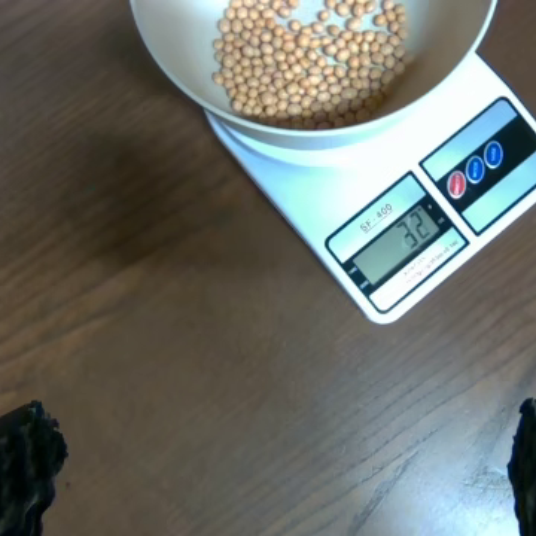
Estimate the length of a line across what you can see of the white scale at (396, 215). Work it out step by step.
True size ≈ 15.4 cm
Edge pixels: (292, 225), (486, 64)
Apparent size = √((486 - 292)² + (225 - 64)²) = 252 px
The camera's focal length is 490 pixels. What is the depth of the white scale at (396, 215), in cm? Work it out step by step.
Depth = focal length × true size / apparent size = 490 × 15.4 / 252 = 29.9 cm
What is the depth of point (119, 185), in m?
0.32
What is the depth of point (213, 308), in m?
0.30
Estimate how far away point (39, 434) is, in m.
0.09
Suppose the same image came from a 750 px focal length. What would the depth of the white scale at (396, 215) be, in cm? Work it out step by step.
Depth = focal length × true size / apparent size = 750 × 15.4 / 252 = 45.8 cm
